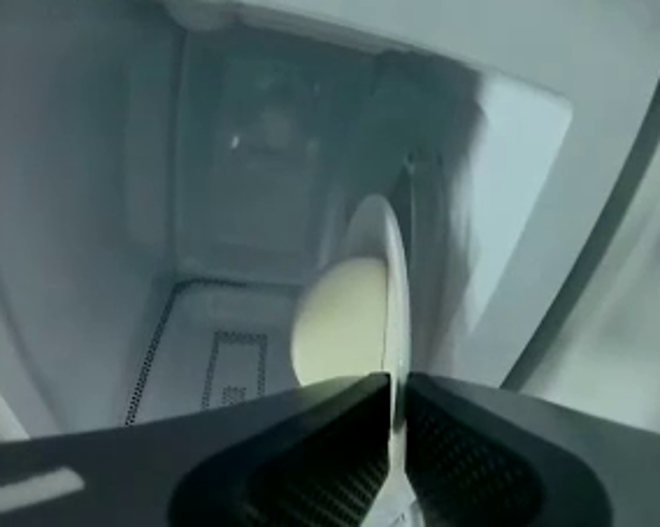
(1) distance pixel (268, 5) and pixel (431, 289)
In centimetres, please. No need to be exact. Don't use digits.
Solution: twelve centimetres
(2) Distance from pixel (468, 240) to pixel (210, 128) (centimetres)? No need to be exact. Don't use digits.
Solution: thirty centimetres
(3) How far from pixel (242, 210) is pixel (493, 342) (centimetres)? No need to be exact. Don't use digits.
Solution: thirty-two centimetres
